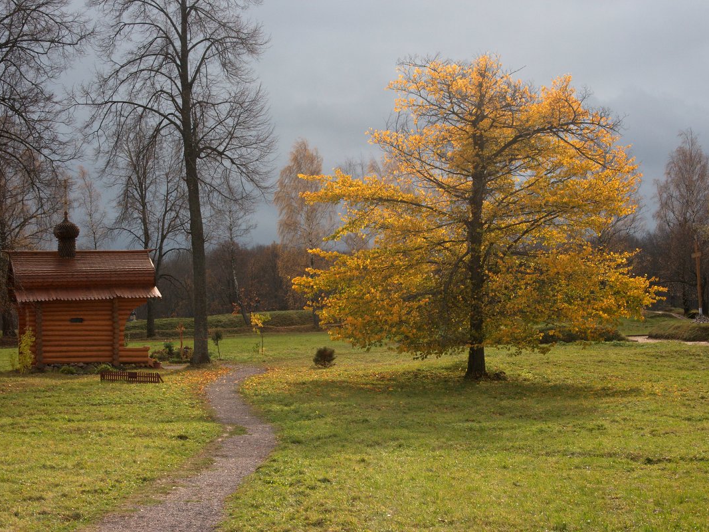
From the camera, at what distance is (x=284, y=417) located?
12.0 m

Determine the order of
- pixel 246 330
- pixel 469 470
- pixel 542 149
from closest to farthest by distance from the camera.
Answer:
pixel 469 470 → pixel 542 149 → pixel 246 330

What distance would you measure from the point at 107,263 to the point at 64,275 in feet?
4.95

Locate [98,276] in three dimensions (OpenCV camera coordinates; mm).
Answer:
(-8710, 372, 21382)

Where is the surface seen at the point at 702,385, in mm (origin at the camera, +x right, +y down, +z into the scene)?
(8273, 2840, 15209)

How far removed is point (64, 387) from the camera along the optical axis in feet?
49.9

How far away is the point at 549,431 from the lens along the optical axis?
411 inches

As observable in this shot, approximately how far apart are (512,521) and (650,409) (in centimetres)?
760

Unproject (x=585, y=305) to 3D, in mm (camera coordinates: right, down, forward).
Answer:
(5414, 928, 14956)

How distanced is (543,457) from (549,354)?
16.5m

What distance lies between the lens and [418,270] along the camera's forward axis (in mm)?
16970

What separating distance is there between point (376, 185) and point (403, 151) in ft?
3.54

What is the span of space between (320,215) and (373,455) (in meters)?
37.6

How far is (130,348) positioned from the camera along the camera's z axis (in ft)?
69.8

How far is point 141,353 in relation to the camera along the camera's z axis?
833 inches

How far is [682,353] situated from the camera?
72.6 ft

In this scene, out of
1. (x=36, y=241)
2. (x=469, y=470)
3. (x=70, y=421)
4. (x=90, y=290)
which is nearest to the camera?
(x=469, y=470)

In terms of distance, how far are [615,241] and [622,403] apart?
3829cm

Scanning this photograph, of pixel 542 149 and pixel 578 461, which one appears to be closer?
pixel 578 461

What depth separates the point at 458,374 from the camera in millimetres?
18823

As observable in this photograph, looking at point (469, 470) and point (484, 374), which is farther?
point (484, 374)

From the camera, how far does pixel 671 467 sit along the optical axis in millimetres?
7673

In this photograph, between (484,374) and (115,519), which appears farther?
(484,374)
